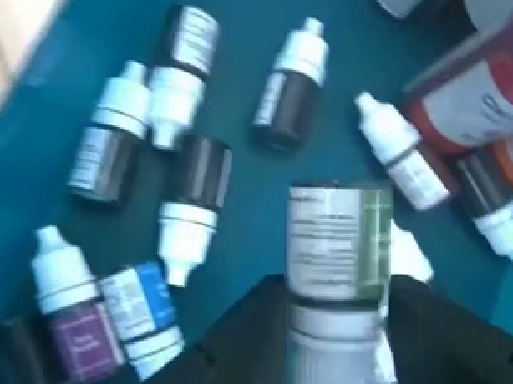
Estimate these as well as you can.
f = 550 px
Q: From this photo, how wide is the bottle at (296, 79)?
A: I'd estimate 1.7 centimeters.
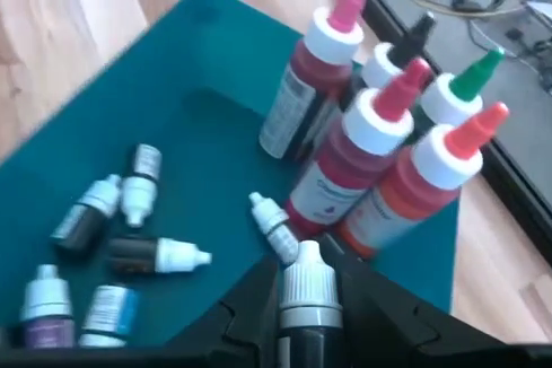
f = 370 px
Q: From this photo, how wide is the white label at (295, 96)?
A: I'd estimate 2.0 centimeters.
